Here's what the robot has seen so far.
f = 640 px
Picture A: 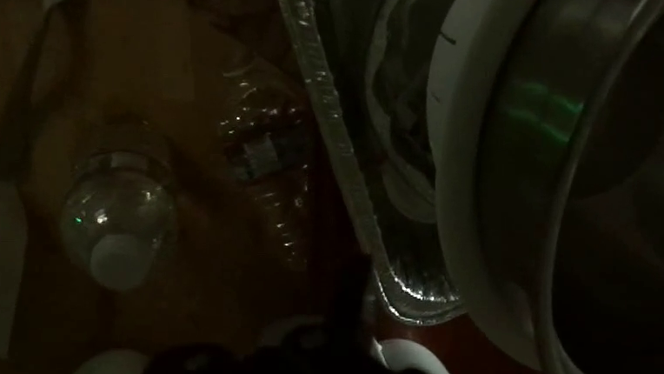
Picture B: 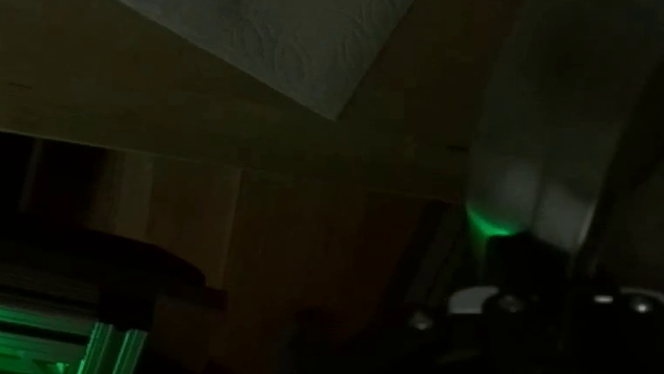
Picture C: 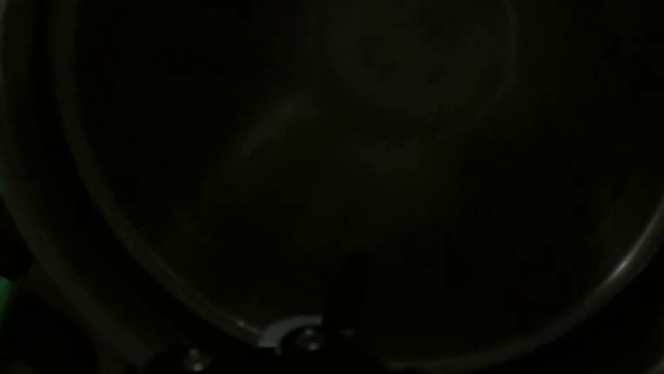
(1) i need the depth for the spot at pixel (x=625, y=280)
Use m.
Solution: 0.210
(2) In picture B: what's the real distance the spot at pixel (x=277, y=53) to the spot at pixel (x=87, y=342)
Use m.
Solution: 0.262
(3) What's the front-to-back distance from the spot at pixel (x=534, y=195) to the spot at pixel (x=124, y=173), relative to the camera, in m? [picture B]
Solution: 1.238
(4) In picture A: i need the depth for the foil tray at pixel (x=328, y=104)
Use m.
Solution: 0.336
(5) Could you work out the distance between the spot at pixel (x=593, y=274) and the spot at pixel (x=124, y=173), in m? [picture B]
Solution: 1.331
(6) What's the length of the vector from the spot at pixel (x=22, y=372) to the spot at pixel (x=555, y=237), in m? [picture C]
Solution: 0.494
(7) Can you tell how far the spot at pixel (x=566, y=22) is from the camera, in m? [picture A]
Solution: 0.213
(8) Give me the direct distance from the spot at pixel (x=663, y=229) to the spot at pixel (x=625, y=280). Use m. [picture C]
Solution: 0.022
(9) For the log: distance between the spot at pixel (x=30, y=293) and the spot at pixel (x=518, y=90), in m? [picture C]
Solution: 0.425
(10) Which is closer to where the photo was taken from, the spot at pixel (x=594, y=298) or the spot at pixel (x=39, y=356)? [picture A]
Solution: spot at pixel (x=594, y=298)
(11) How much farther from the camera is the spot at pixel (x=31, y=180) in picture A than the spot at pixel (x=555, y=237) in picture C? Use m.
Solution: 0.288
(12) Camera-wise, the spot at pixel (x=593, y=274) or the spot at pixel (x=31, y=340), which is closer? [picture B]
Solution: spot at pixel (x=593, y=274)
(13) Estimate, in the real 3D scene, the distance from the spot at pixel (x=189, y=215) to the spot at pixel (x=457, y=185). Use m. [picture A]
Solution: 0.346
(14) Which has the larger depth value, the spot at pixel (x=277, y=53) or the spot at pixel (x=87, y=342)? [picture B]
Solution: spot at pixel (x=87, y=342)
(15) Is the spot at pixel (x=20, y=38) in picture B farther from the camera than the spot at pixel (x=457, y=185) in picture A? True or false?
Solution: true
